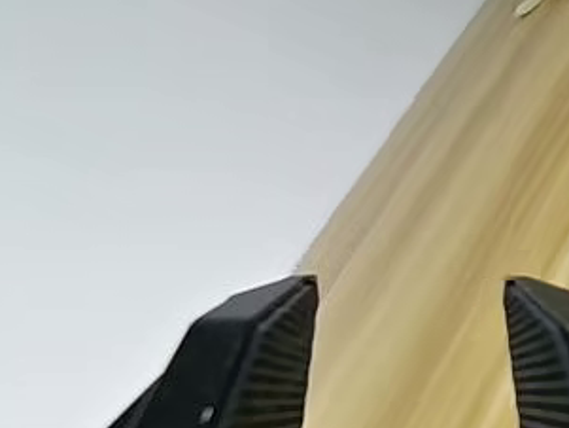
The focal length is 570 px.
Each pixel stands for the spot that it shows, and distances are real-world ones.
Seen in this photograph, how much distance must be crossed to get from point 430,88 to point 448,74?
0.048m

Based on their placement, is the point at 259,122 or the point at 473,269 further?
the point at 259,122

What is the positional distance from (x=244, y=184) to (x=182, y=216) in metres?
0.072

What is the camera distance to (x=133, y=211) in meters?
0.572

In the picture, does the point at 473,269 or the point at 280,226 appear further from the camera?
the point at 280,226

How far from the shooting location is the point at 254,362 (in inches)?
2.73

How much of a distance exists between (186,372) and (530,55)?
0.521 m

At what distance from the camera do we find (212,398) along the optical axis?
0.213 ft

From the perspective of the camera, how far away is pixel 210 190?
0.603 m

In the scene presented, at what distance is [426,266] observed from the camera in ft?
1.320

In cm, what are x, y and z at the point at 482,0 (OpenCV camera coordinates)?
(27.1, -29.4, 75.6)

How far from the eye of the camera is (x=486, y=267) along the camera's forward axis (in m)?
0.328

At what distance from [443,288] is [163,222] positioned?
0.309 meters

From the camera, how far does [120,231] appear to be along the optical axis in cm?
56.4

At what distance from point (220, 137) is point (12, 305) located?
0.238 metres

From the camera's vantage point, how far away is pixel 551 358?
68mm

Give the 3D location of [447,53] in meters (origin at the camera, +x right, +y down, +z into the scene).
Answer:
(0.217, -0.216, 0.748)

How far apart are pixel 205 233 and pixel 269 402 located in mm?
526

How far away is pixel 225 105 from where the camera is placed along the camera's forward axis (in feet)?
2.045

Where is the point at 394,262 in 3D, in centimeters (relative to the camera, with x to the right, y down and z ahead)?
(9.1, 4.0, 46.8)
